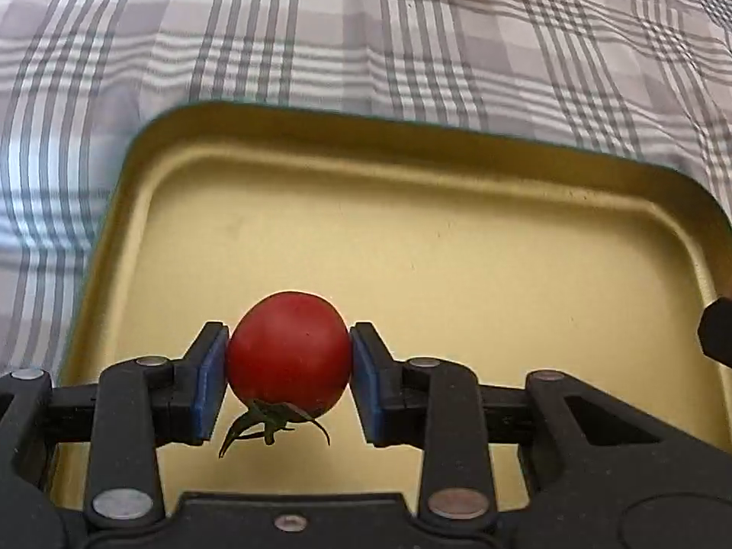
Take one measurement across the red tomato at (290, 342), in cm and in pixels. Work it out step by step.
True size ≈ 3.6 cm
Opposite edges: (284, 430), (294, 291)
Size in pixels = √((294 − 284)² + (430 − 291)²) = 139 px
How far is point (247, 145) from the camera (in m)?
0.262
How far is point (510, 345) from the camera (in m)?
0.232
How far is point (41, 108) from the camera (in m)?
0.258
